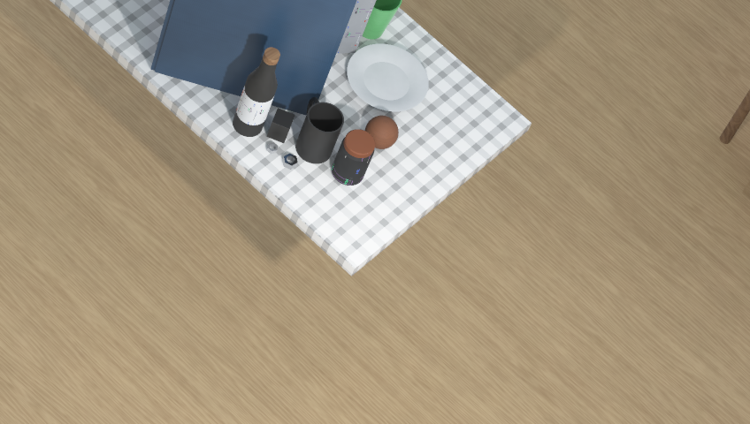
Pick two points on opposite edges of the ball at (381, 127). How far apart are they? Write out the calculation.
Real span ≈ 6.6 cm
Opposite edges: (375, 116), (391, 146)
Span in pixels = √((391 − 375)² + (146 − 116)²) = 34 px
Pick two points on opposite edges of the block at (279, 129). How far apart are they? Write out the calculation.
Real span ≈ 6.1 cm
Opposite edges: (275, 140), (286, 111)
Span in pixels = √((286 − 275)² + (140 − 111)²) = 31 px
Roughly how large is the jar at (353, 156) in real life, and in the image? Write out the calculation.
Real span ≈ 11.5 cm
Opposite edges: (343, 183), (364, 130)
Span in pixels = √((364 − 343)² + (183 − 130)²) = 57 px
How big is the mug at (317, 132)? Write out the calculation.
Real span ≈ 12.1 cm
Opposite edges: (307, 160), (330, 103)
Span in pixels = √((330 − 307)² + (160 − 103)²) = 61 px
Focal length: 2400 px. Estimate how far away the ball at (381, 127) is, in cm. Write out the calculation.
Distance from the camera = focal length × real span ÷ span in pixels = 2400 × 6.6 ÷ 34 = 465.9 cm
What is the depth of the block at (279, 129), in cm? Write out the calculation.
Distance from the camera = focal length × real span ÷ span in pixels = 2400 × 6.1 ÷ 31 = 472.3 cm
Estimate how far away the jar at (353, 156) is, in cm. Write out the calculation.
Distance from the camera = focal length × real span ÷ span in pixels = 2400 × 11.5 ÷ 57 = 484.2 cm
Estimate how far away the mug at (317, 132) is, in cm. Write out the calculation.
Distance from the camera = focal length × real span ÷ span in pixels = 2400 × 12.1 ÷ 61 = 476.1 cm
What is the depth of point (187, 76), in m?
4.69
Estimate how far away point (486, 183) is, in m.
5.61
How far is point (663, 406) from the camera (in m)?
5.38
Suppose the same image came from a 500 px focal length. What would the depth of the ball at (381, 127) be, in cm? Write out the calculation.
Distance from the camera = focal length × real span ÷ span in pixels = 500 × 6.6 ÷ 34 = 97.1 cm
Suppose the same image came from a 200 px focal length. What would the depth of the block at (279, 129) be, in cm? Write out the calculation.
Distance from the camera = focal length × real span ÷ span in pixels = 200 × 6.1 ÷ 31 = 39.4 cm
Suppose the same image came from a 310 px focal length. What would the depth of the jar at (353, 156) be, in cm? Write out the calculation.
Distance from the camera = focal length × real span ÷ span in pixels = 310 × 11.5 ÷ 57 = 62.5 cm
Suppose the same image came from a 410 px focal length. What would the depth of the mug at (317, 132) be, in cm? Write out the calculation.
Distance from the camera = focal length × real span ÷ span in pixels = 410 × 12.1 ÷ 61 = 81.3 cm
